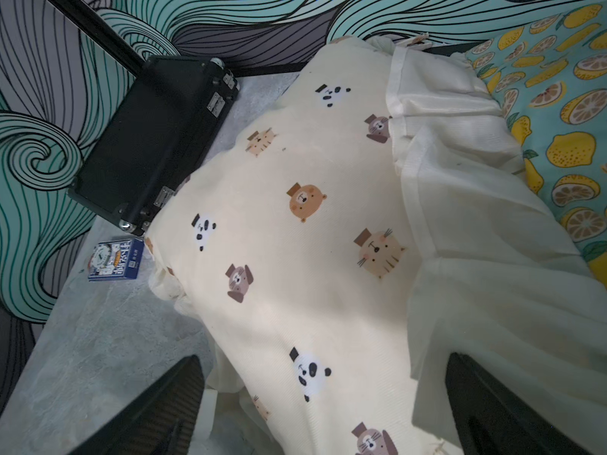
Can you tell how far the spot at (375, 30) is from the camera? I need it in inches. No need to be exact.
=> about 14 in
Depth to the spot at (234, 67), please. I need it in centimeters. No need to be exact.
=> about 51 cm
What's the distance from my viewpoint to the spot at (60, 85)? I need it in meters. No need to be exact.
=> about 0.52 m
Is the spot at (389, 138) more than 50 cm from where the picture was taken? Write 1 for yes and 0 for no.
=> 0
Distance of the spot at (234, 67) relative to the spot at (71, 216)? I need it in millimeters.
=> about 440 mm
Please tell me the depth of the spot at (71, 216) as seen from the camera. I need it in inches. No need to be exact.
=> about 22 in
